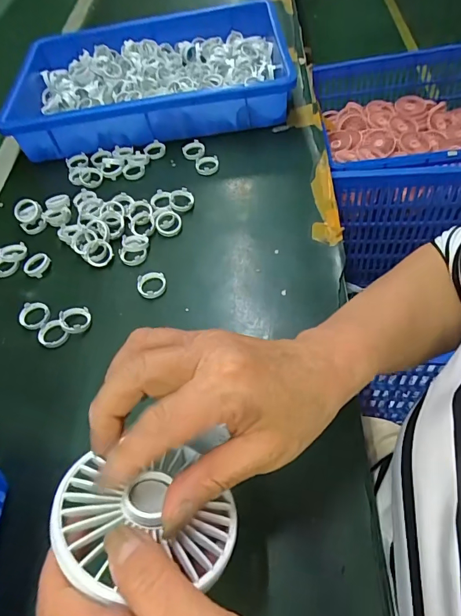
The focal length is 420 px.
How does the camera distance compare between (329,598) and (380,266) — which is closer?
(329,598)

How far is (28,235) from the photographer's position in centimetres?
46.3

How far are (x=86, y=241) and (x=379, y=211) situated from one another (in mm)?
810

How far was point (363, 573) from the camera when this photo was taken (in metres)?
0.265

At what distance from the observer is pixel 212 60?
1.843ft

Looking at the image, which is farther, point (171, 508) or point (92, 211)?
point (92, 211)

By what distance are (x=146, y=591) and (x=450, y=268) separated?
11.49 inches

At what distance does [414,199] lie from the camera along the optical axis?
1028 millimetres

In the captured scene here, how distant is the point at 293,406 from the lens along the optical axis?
0.201 metres

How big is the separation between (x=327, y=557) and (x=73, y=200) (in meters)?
0.433

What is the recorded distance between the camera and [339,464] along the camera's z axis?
1.006 feet

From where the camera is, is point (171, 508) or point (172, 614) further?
point (171, 508)

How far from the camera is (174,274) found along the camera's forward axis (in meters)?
0.410

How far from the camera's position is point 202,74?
55.1cm

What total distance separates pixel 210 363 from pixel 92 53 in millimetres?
581

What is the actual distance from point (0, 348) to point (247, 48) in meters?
0.488

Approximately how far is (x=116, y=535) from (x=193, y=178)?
1.293 feet

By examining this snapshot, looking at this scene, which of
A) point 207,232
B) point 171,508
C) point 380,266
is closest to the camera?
point 171,508

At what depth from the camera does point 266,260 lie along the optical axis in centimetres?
41.5

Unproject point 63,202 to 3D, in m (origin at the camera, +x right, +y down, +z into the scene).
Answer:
(-0.191, -0.121, 0.476)

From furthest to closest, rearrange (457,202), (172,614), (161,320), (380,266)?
(380,266) → (457,202) → (161,320) → (172,614)

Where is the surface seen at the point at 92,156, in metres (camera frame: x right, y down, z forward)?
(-0.172, -0.189, 0.521)

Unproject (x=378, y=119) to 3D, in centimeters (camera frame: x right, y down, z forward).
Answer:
(42.9, -54.5, 120.9)
